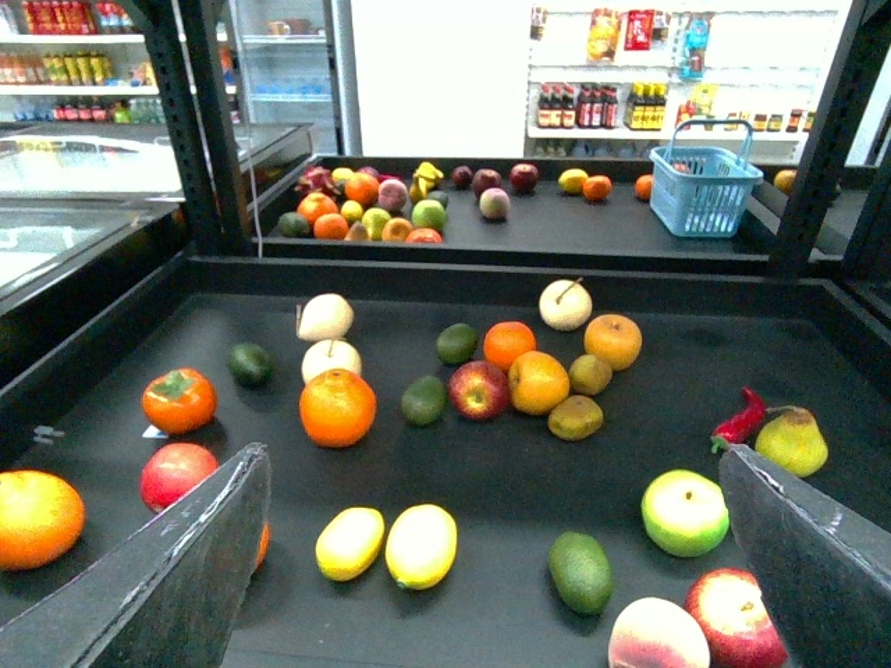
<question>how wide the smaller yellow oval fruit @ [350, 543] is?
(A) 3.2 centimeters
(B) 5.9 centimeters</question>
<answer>B</answer>
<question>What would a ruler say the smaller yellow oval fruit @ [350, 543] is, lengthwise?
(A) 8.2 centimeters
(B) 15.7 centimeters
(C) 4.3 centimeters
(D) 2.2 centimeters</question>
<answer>A</answer>
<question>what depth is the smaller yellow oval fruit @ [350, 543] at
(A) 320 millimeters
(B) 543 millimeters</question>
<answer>B</answer>
